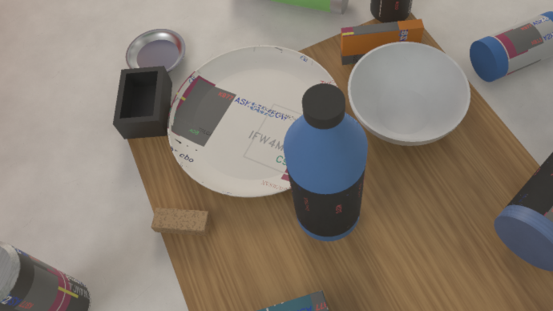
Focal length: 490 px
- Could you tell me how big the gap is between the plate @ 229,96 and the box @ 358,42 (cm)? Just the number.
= 2.8
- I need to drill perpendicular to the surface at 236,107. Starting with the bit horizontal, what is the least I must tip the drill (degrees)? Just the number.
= 90
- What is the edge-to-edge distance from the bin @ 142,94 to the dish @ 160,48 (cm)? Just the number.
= 0.5
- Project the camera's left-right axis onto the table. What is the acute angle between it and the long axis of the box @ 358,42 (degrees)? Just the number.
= 4
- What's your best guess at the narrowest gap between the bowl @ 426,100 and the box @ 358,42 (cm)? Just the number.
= 1.2
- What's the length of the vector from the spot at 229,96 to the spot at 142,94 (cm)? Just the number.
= 10.7
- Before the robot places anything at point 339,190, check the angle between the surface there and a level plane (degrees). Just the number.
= 90
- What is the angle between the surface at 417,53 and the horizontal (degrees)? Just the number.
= 70
